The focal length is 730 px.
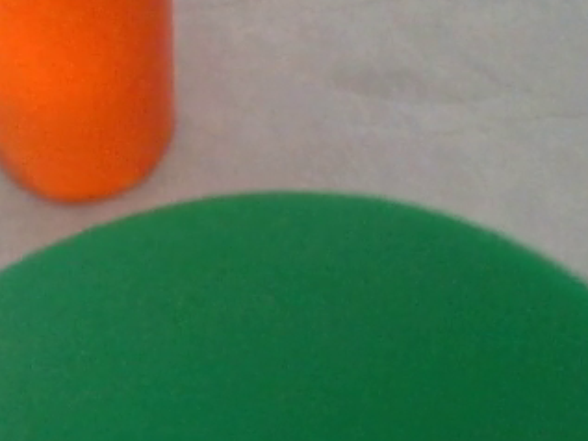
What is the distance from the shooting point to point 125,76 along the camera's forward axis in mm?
146

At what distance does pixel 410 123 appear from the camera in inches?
8.26

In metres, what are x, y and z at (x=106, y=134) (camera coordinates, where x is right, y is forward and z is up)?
(-0.042, 0.159, 0.019)

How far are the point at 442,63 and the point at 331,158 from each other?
0.048m

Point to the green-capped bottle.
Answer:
[238,414]

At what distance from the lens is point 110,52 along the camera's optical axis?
0.136 meters

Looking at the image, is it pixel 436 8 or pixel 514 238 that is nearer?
pixel 514 238

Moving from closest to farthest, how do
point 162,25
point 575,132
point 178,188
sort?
point 162,25 < point 178,188 < point 575,132

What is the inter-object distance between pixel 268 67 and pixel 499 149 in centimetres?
6.8

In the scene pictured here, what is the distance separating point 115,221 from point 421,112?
93 mm

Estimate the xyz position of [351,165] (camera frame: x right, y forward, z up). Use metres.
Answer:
(0.015, 0.202, 0.015)

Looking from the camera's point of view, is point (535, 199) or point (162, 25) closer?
point (162, 25)

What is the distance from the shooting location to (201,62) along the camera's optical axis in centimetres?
20.9

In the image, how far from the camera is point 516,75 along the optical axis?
0.727ft

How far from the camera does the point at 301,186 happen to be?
19.6 cm

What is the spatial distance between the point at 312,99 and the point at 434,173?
0.039 meters

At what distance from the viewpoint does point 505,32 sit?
0.749ft

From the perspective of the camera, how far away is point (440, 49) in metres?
0.222
